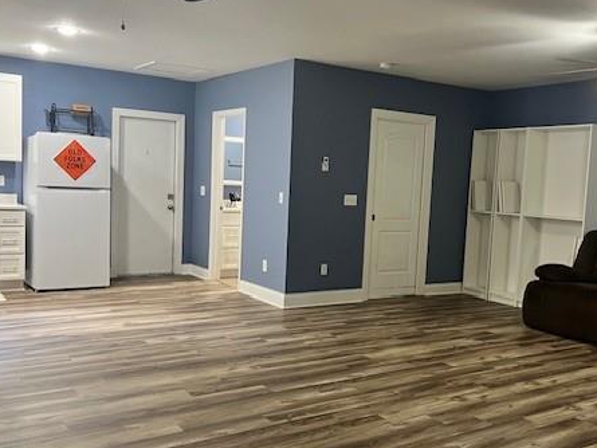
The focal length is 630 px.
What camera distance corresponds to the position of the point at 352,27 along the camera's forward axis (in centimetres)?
478

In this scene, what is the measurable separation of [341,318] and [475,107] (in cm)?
326

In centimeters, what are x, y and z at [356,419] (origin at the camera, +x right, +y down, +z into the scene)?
(32, 109, 349)

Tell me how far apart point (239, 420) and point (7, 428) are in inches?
45.9

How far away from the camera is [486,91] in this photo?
7.60 metres

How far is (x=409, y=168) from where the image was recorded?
23.4ft

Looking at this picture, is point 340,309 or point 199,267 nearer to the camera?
point 340,309

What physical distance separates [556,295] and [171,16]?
4022mm

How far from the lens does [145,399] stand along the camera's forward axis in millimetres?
3697

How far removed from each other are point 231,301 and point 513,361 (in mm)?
3004

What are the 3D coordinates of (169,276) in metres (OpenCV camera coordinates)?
(-1.62, 0.67, 7.98)

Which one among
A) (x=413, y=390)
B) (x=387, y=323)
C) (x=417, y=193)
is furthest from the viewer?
(x=417, y=193)

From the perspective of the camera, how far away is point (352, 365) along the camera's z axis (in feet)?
14.7

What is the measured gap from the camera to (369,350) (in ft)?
16.0

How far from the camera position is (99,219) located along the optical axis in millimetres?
6885

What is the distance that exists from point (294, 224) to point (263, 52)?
167 cm

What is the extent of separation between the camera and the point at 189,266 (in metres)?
8.24

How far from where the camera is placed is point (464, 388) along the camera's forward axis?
406 centimetres

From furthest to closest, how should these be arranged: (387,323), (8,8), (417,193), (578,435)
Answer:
(417,193) > (387,323) > (8,8) > (578,435)

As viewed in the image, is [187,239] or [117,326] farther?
[187,239]

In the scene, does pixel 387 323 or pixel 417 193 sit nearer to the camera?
pixel 387 323

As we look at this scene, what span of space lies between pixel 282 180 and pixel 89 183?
2.09 metres

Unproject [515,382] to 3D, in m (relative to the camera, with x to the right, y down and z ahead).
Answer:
(1.48, 1.09, 4.22)
